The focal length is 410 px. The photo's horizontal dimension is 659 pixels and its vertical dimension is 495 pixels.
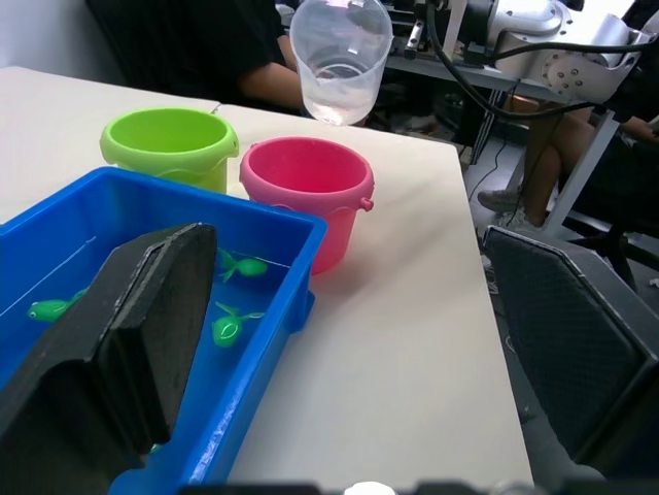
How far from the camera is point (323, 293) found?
0.338 meters

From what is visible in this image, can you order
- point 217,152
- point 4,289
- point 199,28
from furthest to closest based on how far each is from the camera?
1. point 199,28
2. point 217,152
3. point 4,289

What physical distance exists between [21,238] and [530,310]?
0.955ft

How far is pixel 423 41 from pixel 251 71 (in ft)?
1.991

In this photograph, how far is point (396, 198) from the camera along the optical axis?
0.473 m

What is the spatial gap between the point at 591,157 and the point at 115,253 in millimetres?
1114

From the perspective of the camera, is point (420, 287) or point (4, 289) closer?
point (4, 289)

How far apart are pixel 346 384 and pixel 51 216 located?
0.756 feet

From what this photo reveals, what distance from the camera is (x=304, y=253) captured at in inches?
10.08

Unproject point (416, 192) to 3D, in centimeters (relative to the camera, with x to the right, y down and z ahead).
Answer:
(11.0, -6.5, 49.1)

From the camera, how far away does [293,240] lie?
0.966 ft

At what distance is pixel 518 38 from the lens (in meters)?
0.337

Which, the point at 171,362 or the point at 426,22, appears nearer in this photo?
the point at 171,362

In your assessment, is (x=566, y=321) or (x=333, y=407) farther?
(x=333, y=407)

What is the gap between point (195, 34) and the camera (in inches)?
33.25

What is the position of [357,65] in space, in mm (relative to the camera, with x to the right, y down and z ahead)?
(29, -169, 374)

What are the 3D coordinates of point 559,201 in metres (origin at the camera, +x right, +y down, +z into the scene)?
(0.598, -0.113, 1.013)

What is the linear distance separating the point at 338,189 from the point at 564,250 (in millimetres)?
306

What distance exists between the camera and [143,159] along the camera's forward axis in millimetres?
317

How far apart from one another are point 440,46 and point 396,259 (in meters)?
0.196

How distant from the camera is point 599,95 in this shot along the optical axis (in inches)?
13.26

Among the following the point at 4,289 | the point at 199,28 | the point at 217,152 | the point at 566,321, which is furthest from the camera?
the point at 199,28

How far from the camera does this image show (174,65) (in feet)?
2.869
